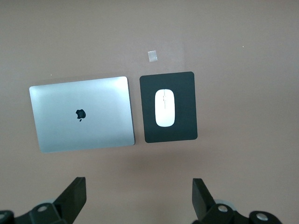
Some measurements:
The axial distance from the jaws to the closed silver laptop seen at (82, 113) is 39.1 cm.
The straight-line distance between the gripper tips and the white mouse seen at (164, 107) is 39.8 cm.
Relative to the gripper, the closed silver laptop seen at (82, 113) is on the left.
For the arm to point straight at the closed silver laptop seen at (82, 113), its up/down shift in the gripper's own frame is 2.9 cm up.
